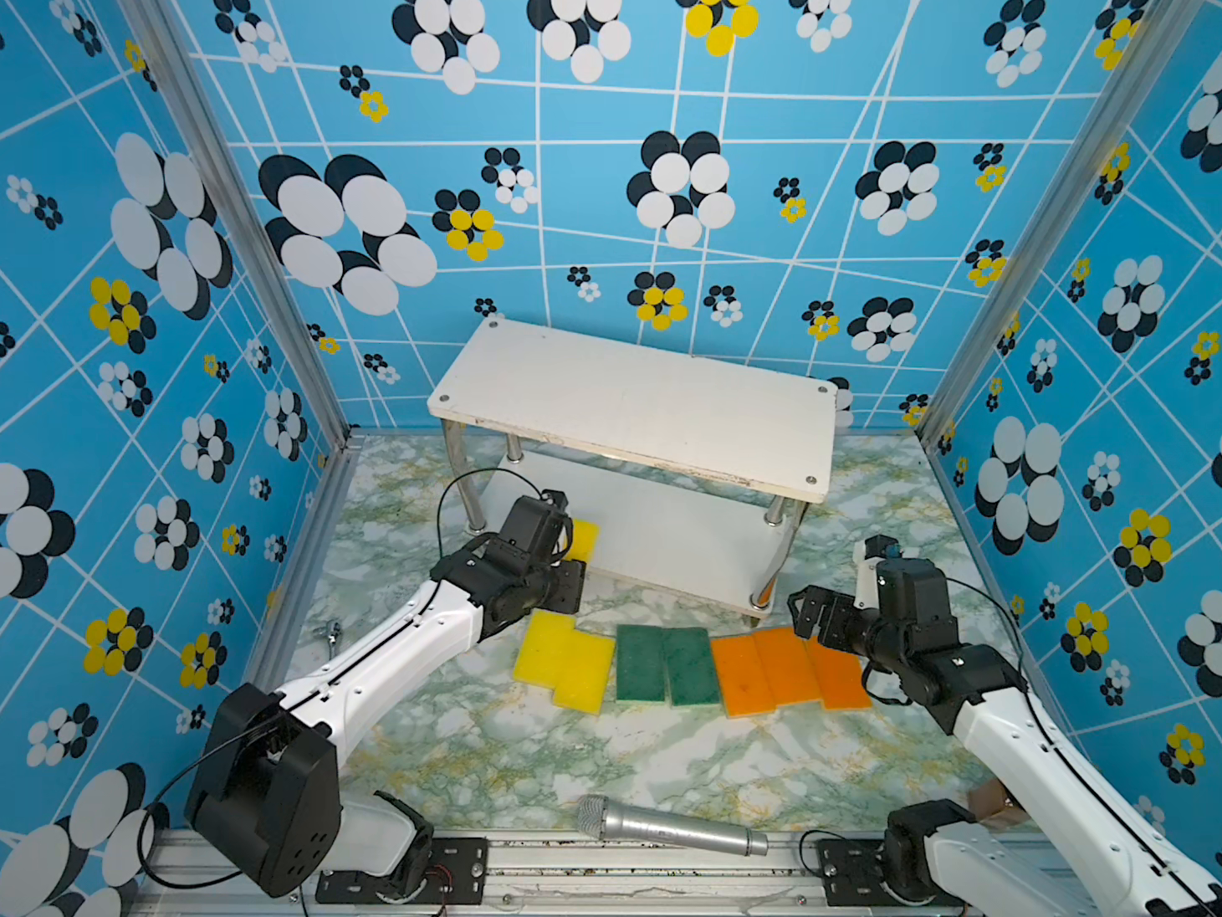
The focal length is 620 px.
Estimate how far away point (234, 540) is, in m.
0.934
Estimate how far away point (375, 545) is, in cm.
107.4
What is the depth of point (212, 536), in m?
0.879
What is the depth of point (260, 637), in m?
1.008
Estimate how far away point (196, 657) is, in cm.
84.5
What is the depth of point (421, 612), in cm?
54.3
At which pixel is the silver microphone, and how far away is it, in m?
(598, 815), 0.758 m
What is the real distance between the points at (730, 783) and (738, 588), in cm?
26.9
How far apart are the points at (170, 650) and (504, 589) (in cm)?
51.1
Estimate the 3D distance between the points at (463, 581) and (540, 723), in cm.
38.0
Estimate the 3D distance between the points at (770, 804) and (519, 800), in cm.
32.9
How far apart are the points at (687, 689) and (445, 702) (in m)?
0.351
